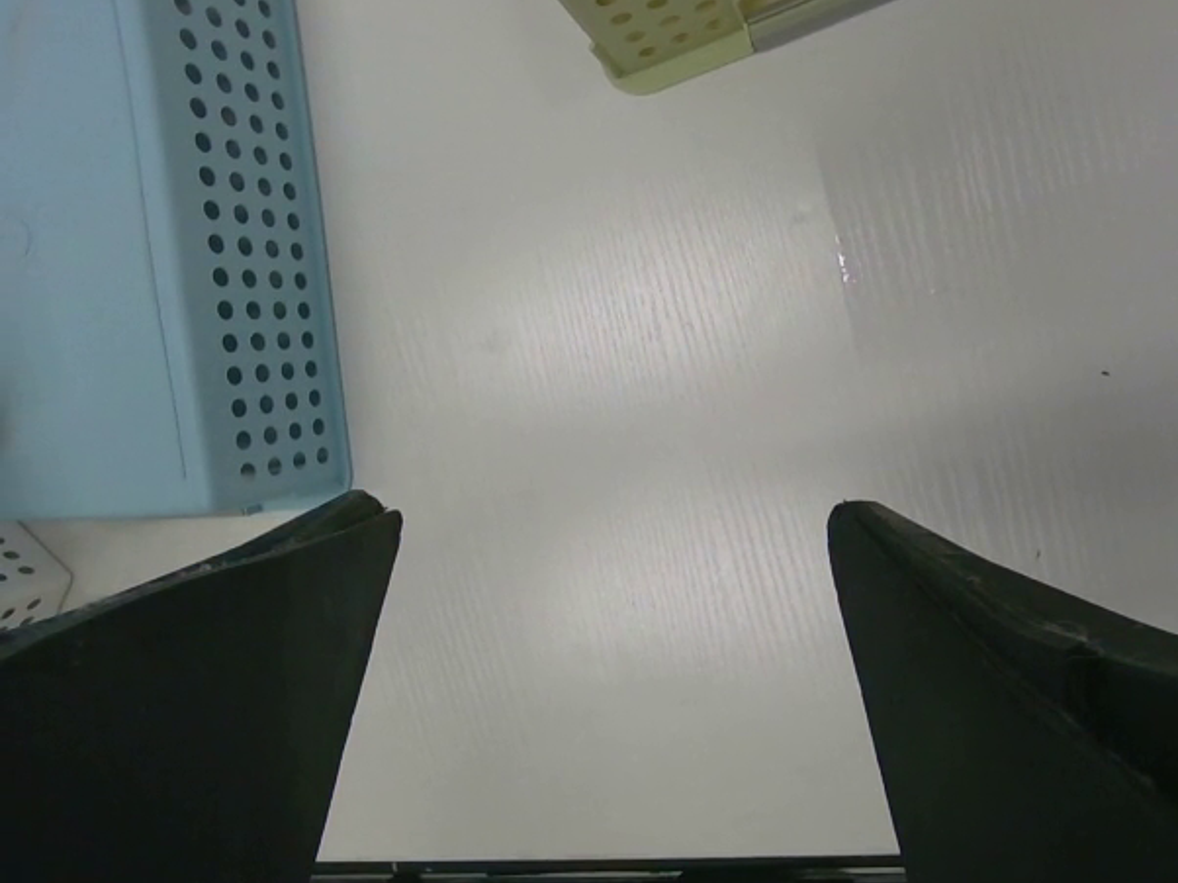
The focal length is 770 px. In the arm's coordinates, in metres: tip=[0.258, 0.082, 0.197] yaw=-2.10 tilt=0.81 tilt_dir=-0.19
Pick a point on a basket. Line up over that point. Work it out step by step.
Basket: pixel (171, 363)
Going straight down, the gripper lands at: (762, 409)
Gap right in the picture ~ -0.242 m
Gap up in the picture ~ 0.020 m
Picture right, in the arm's axes = (cos(yaw), sin(yaw)) = (cos(-2.10), sin(-2.10)) = (-0.505, -0.863)
Picture up, in the arm's axes = (-sin(yaw), cos(yaw)) = (0.863, -0.505)
Move = gap right * picture right + gap up * picture up = -0.242 * (-0.505, -0.863) + 0.020 * (0.863, -0.505) = (0.139, 0.199) m
New position = tip + move = (0.258, 0.082) + (0.139, 0.199) = (0.397, 0.281) m
Distance to move = sqrt(0.139**2 + 0.199**2) = 0.243 m
Lined up before moving (within 0.02 m)? 0.243 >= 0.02, so no
